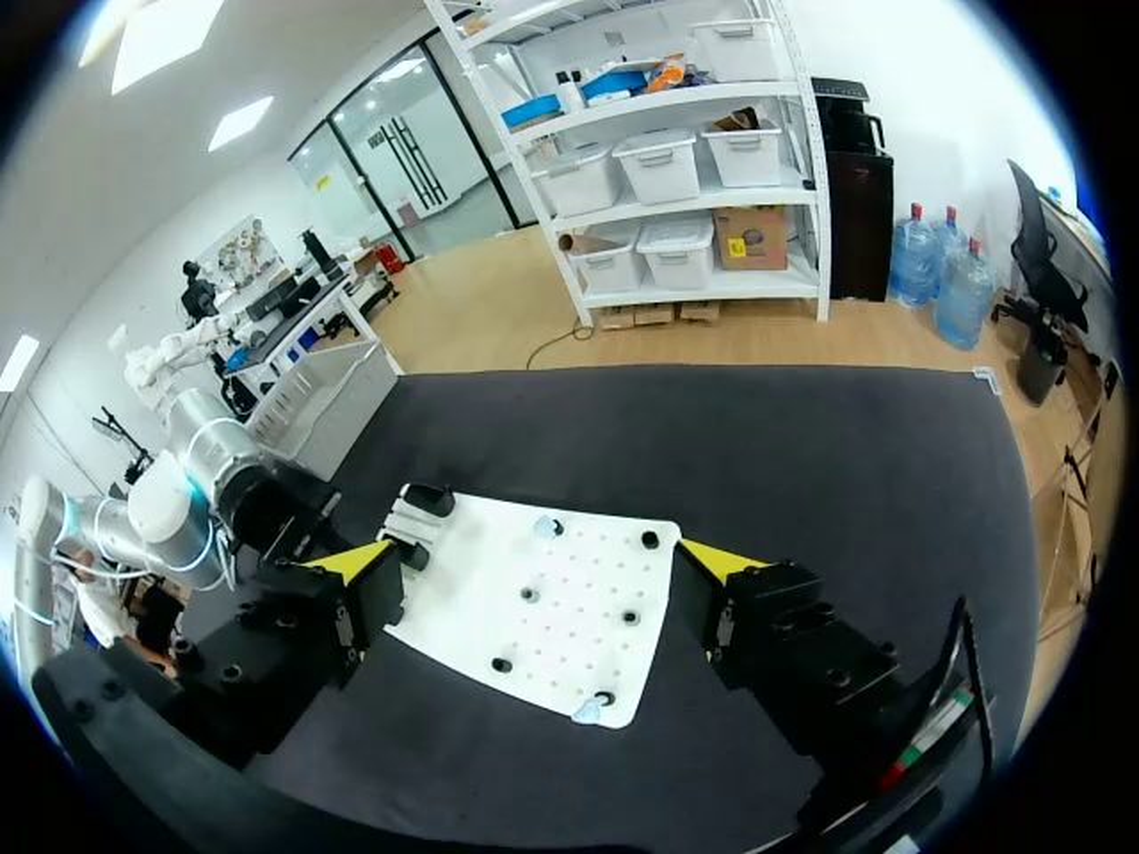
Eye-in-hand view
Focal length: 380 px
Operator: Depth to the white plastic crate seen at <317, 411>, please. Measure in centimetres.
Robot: 67.3 centimetres.
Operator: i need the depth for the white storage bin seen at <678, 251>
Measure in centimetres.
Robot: 135.4 centimetres.
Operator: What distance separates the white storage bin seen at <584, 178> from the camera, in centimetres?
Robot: Its depth is about 123.9 centimetres.
